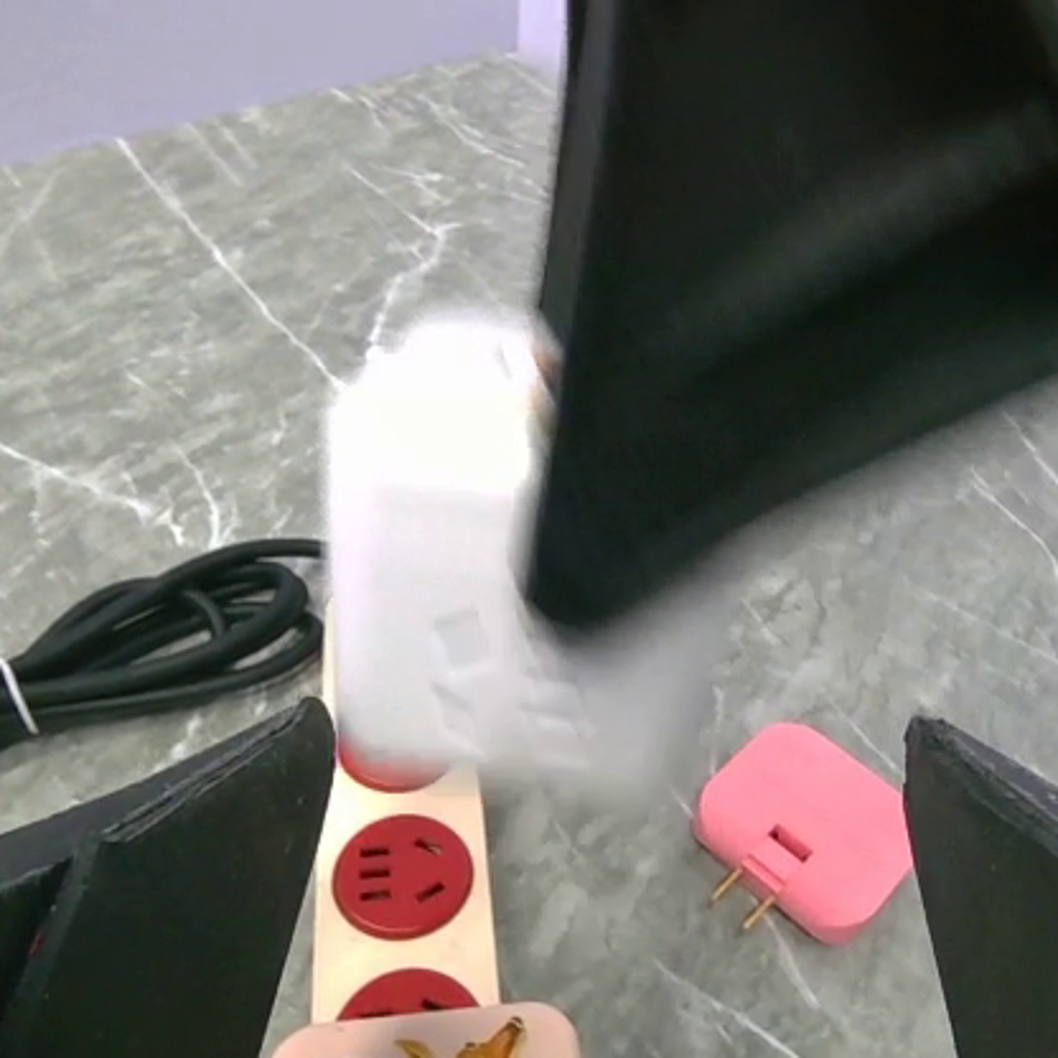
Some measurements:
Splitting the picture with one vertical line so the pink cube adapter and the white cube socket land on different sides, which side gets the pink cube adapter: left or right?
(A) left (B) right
(B)
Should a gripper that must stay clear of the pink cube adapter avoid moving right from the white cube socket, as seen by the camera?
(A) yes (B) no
(A)
